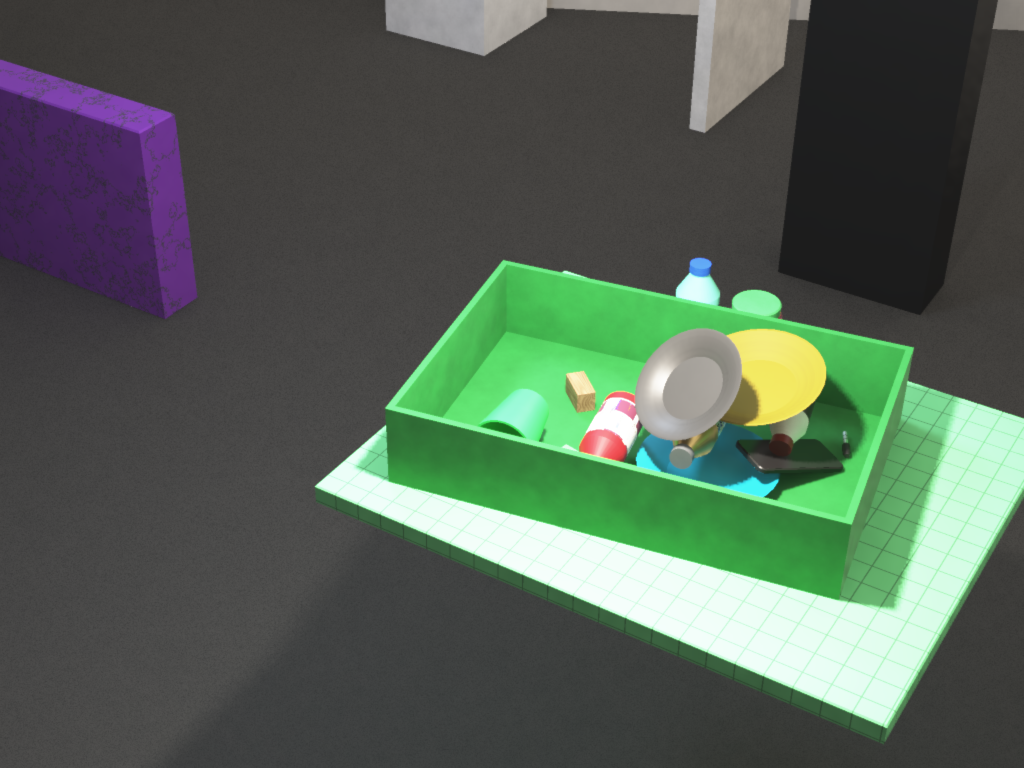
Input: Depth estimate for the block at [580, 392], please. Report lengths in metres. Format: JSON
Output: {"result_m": 2.22}
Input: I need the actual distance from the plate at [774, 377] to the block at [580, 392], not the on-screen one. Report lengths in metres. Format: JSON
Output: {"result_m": 0.27}
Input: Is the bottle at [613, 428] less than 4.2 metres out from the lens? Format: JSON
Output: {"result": true}
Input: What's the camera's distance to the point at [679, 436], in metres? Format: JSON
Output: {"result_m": 2.04}
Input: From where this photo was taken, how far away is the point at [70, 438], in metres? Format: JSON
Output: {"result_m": 3.40}
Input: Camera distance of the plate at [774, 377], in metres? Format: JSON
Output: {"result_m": 2.13}
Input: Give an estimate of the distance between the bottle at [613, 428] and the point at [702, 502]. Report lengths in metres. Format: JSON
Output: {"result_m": 0.18}
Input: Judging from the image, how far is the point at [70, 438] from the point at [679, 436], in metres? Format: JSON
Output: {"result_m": 1.78}
